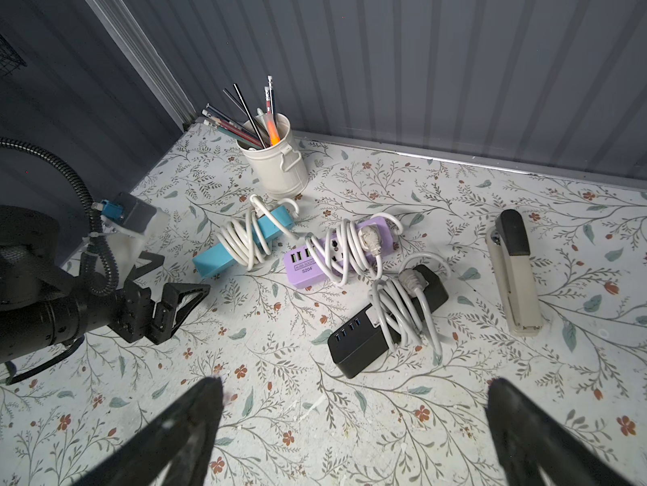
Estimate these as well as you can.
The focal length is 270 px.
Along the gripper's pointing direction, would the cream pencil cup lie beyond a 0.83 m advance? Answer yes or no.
no
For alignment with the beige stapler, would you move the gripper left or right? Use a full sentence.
The beige stapler lies to the gripper's right.
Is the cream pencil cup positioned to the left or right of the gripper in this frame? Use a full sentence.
To center on the cream pencil cup, the arm must translate left.
